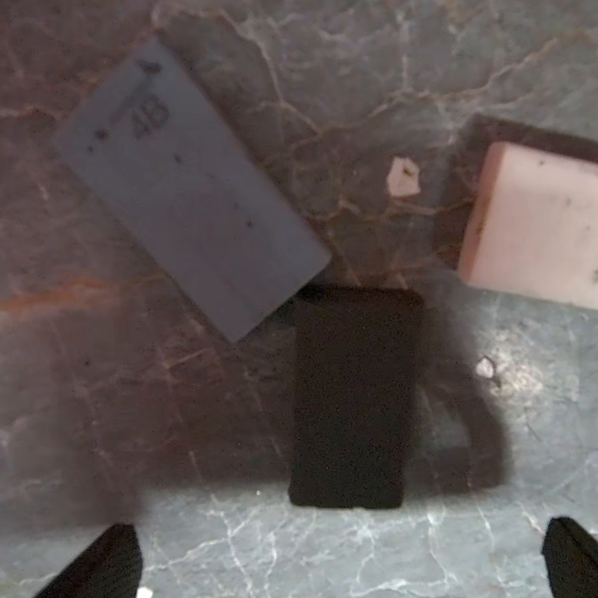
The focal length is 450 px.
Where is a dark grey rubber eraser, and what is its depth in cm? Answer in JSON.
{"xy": [145, 141], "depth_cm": 7.3}
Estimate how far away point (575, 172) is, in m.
0.08
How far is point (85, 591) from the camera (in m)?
0.08
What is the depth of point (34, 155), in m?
0.08
